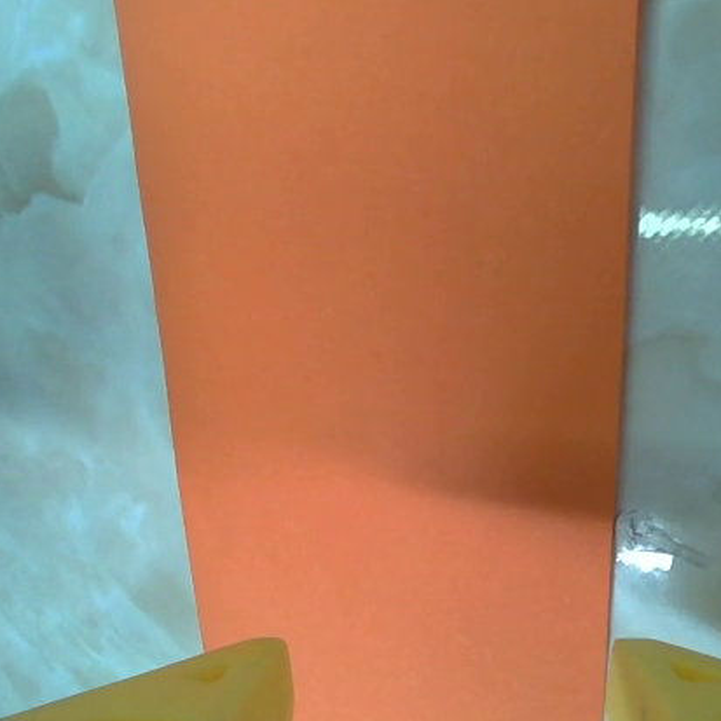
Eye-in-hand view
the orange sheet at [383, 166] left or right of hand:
left
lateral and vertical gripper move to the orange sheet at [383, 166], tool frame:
1 centimetre left, then 6 centimetres up
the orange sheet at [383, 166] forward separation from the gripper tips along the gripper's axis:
4 centimetres
